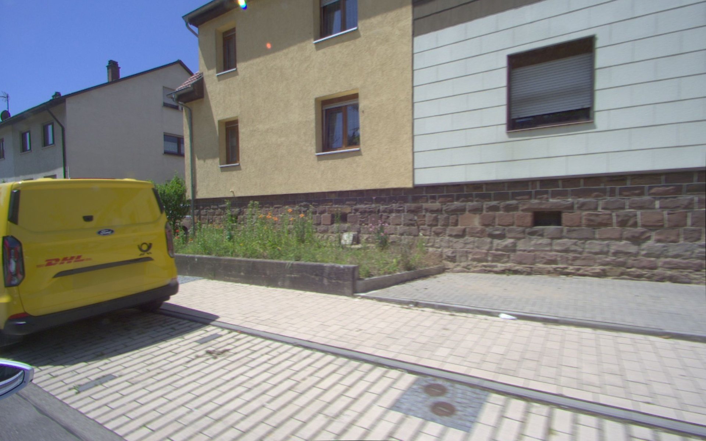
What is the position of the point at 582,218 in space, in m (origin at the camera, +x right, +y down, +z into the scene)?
(4.14, -0.15, 6.52)

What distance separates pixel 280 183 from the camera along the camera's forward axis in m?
10.4

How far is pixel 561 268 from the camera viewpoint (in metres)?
6.71

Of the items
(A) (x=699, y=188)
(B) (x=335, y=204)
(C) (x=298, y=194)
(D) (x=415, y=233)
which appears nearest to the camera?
(A) (x=699, y=188)

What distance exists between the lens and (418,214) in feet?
27.0

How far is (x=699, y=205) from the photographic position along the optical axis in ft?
18.6

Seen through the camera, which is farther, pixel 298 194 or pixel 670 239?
pixel 298 194

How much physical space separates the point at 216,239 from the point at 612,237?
7.95 metres

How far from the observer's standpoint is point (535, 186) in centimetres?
691

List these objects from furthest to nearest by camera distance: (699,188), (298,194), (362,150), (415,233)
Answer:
(298,194)
(362,150)
(415,233)
(699,188)

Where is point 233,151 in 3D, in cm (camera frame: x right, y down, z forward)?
(-407, -247, 1222)

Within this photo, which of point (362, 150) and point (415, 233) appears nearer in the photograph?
point (415, 233)

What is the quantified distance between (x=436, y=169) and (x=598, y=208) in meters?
3.07

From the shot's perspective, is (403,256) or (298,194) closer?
(403,256)

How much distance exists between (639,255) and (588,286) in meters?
1.07

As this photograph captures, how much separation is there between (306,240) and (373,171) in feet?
7.48

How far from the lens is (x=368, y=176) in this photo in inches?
347

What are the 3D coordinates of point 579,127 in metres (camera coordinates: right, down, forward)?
(4.05, -1.72, 6.47)

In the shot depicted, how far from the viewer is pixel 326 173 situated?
31.1ft

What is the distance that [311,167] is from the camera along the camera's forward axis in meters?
9.76

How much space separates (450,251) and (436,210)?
91 cm

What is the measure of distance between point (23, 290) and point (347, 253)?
4579 millimetres

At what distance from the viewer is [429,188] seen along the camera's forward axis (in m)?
8.02
